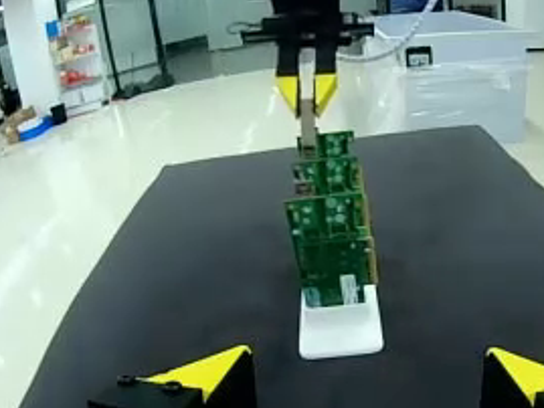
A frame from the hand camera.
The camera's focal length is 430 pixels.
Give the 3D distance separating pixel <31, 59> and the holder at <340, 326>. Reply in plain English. Pixel <31, 59> and the holder at <340, 326> are 648.1 cm apart.
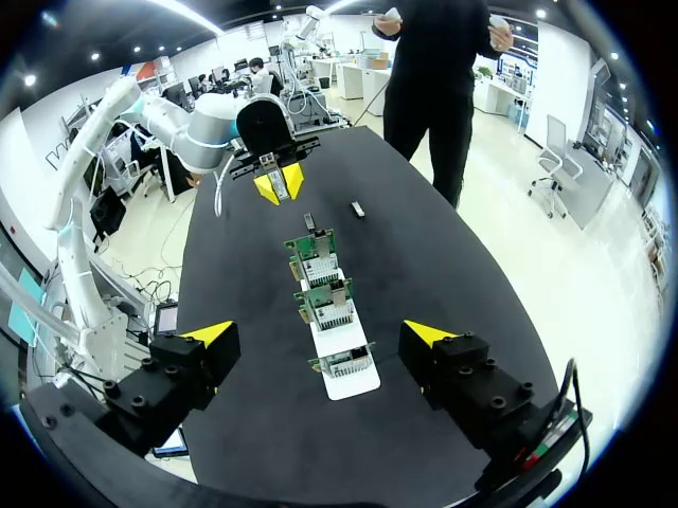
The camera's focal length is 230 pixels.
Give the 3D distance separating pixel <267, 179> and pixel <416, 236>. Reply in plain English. Pixel <267, 179> and pixel <416, 236> are 32.5 cm apart.
